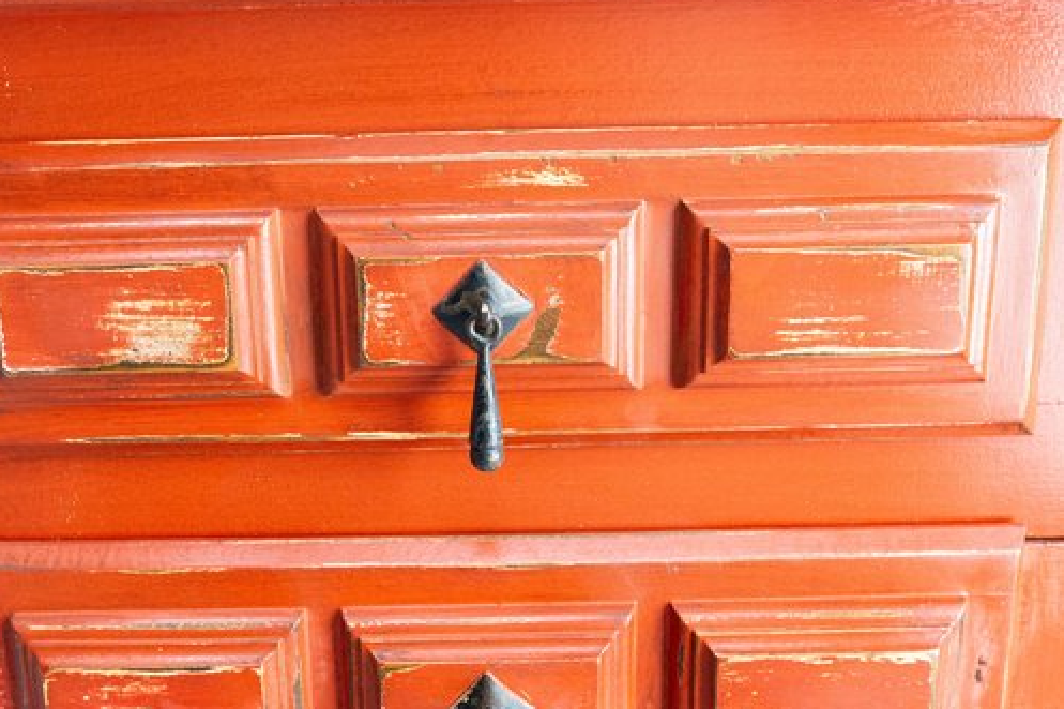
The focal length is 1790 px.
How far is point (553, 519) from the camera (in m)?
0.77
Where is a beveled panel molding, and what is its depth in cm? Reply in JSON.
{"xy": [125, 307], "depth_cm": 72.6}
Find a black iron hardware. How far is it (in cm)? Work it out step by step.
Position in the image: (484, 335)
Endpoints: (480, 262), (487, 472)
Size in the image = √((487 − 480)² + (472 − 262)²) = 210 px
Actual size ≈ 8.3 cm
Depth = focal length × actual size / size in the image = 1790 × 8.3 / 210 = 70.7 cm
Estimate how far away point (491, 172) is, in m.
0.72
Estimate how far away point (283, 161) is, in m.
0.72
